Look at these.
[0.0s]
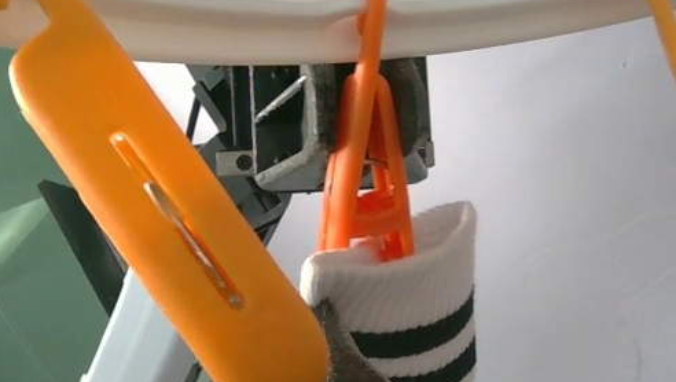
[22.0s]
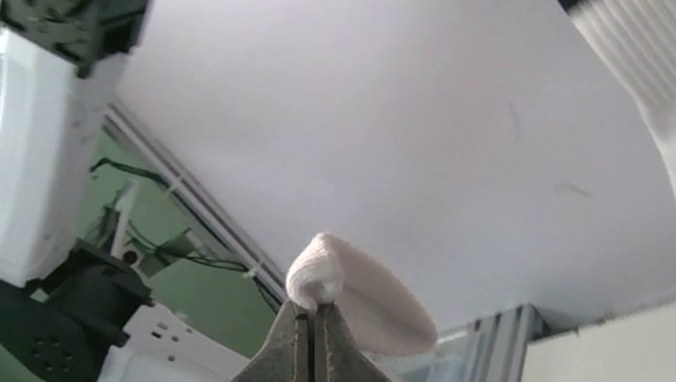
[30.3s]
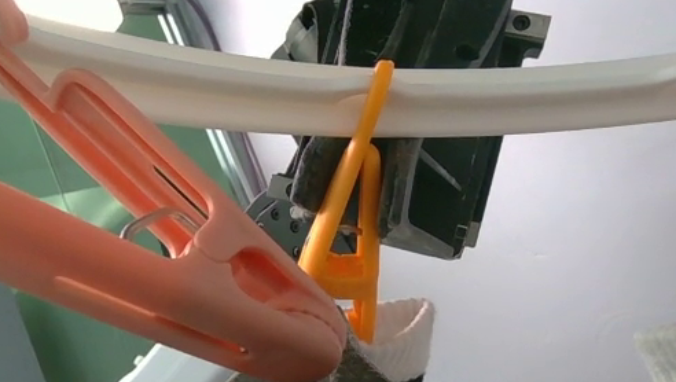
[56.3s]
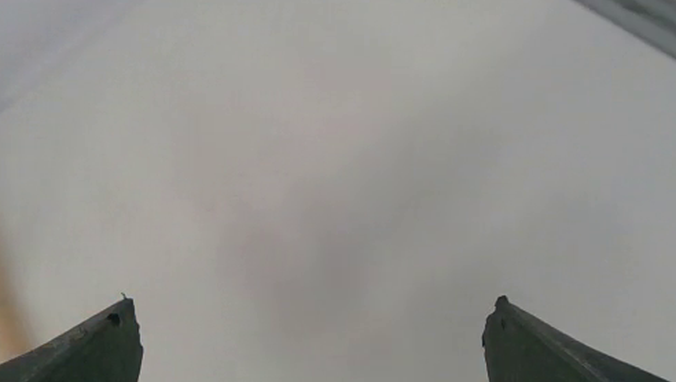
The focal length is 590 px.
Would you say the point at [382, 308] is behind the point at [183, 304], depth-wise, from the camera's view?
Nope
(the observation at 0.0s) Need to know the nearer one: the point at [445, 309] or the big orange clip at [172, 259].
Closer: the big orange clip at [172, 259]
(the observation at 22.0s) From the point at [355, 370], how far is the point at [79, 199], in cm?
Best guess: 36.4cm.
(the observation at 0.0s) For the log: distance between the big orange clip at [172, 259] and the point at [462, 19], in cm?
My estimate is 9.9cm.
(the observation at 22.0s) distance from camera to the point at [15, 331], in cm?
40.4cm, roughly.
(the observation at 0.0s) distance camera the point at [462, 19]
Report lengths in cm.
Somewhere near 14.9cm.
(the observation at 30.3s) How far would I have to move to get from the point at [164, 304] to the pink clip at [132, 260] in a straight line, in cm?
It's about 0.7cm.
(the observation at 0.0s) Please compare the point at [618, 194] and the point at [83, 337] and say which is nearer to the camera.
Closer: the point at [618, 194]
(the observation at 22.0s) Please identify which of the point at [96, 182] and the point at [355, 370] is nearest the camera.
The point at [355, 370], by the look of it.
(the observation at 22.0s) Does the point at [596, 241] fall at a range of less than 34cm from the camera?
Nope
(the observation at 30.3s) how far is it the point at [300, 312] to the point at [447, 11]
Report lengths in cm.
Close to 13.2cm.
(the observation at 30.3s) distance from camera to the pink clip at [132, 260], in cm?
Estimated at 7.5cm.
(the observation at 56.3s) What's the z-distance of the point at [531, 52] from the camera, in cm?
It's 34.7cm away.
